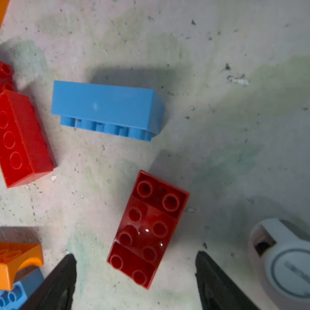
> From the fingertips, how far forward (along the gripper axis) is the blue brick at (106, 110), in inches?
The blue brick at (106, 110) is 1.4 in ahead.
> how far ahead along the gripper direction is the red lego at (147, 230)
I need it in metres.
Approx. 0.015 m.
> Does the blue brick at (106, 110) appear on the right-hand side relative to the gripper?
no
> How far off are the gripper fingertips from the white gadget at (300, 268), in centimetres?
Something like 7.6 cm.
